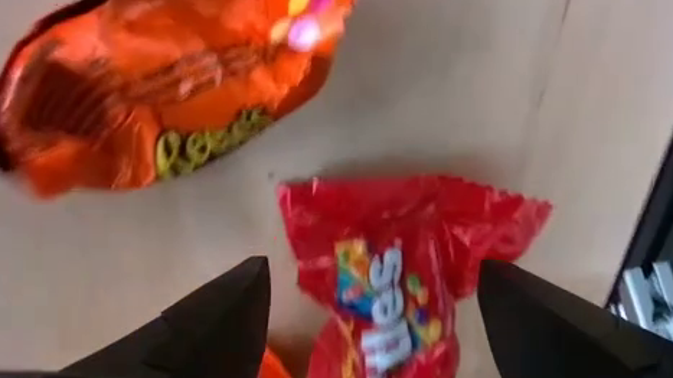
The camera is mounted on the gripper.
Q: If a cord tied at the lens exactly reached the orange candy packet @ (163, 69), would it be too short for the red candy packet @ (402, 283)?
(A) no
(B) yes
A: (B) yes
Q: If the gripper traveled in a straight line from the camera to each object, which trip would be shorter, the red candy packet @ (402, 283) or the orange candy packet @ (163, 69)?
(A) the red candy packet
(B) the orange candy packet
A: (B) the orange candy packet
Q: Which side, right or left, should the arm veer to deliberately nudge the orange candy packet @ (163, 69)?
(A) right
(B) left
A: (B) left
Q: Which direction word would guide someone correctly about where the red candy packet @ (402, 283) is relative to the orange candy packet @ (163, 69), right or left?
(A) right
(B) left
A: (A) right
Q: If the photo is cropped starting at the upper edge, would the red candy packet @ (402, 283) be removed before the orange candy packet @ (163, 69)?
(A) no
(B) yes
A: (A) no
